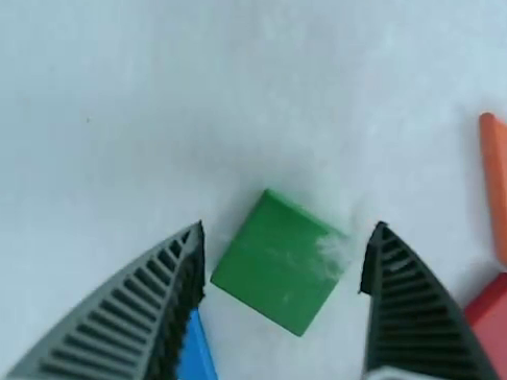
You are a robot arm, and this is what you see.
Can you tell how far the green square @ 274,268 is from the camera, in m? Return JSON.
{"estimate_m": 0.151}
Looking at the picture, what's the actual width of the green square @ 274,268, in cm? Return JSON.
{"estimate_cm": 3.5}
